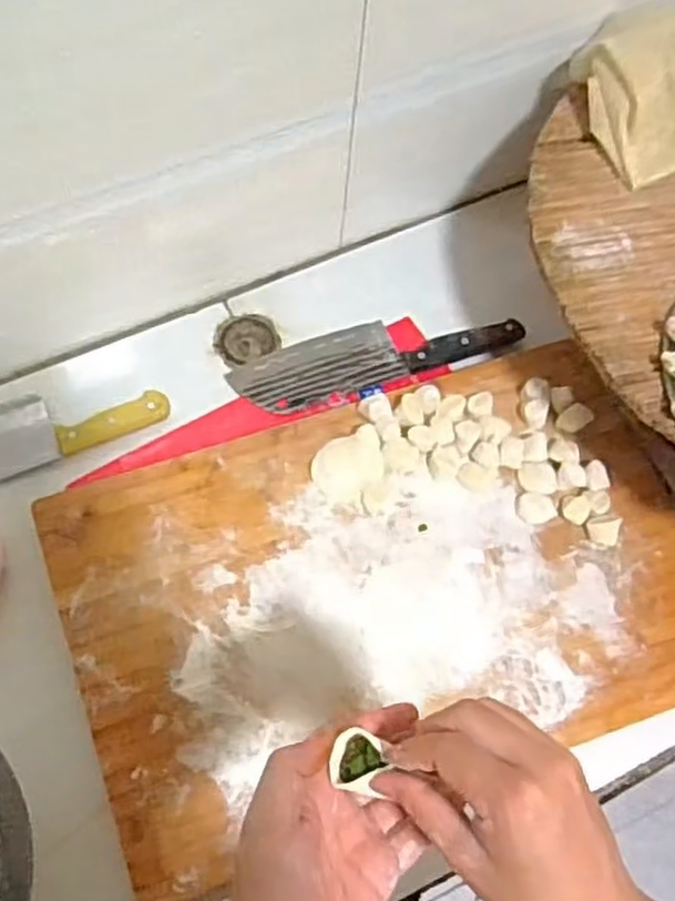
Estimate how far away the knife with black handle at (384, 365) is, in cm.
79.6
